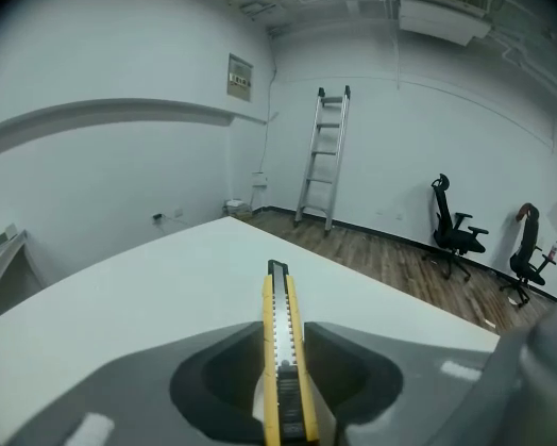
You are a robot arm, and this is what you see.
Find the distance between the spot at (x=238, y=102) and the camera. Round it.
That's 1.7 m.

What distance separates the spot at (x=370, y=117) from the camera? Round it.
Around 1.7 m.

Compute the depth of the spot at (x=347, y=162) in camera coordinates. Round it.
2.0 m from the camera.

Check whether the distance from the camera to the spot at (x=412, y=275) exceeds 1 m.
yep

